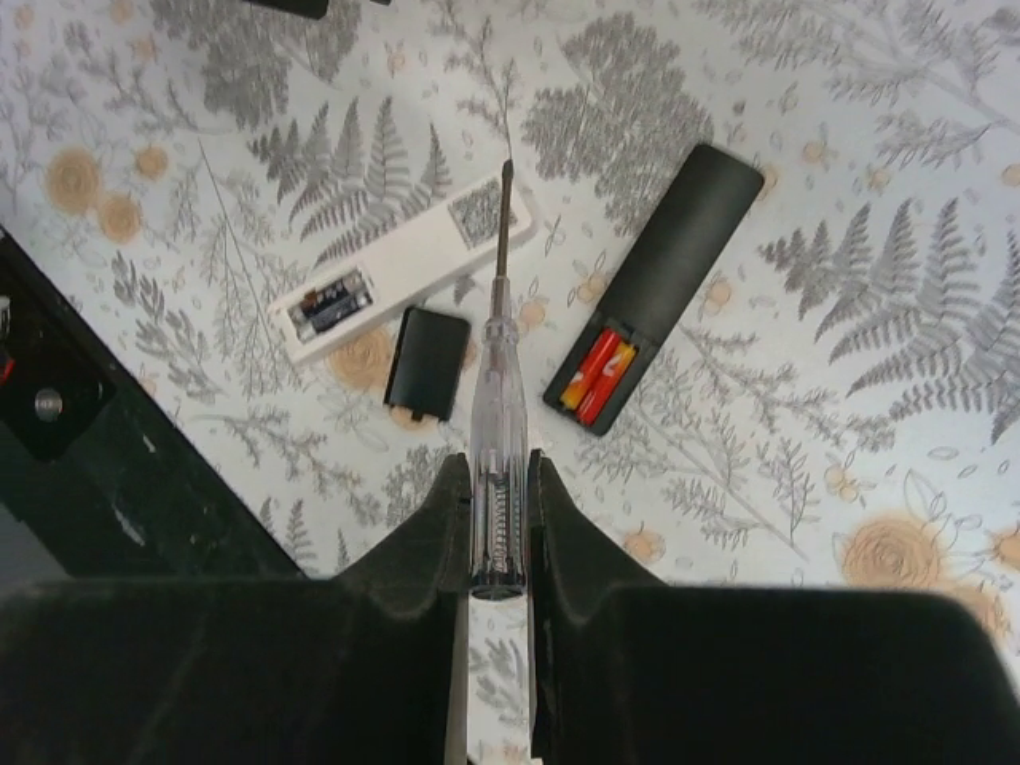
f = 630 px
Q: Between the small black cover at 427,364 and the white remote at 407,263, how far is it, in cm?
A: 5.3 centimeters
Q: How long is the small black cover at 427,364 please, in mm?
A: 58 millimeters
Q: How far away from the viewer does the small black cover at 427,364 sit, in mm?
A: 332 millimeters
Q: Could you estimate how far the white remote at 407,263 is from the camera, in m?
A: 0.319 meters
